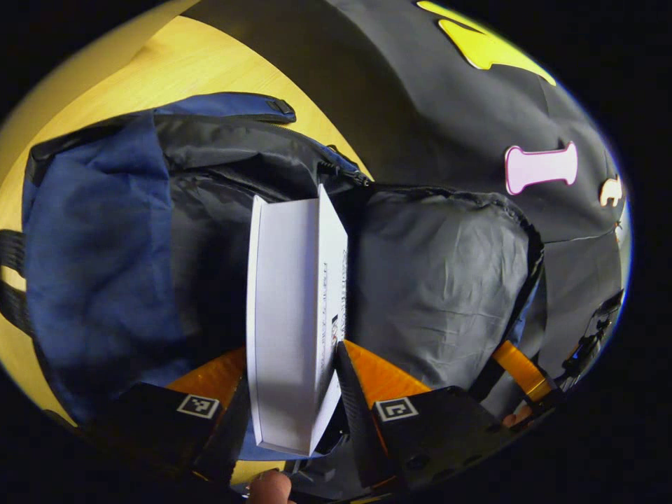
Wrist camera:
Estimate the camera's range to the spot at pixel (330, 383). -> 11.2 cm
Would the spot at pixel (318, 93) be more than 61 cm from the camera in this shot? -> no
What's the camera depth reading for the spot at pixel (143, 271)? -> 9.1 cm
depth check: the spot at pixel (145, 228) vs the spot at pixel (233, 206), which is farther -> the spot at pixel (233, 206)
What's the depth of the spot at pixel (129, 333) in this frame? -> 7.7 cm
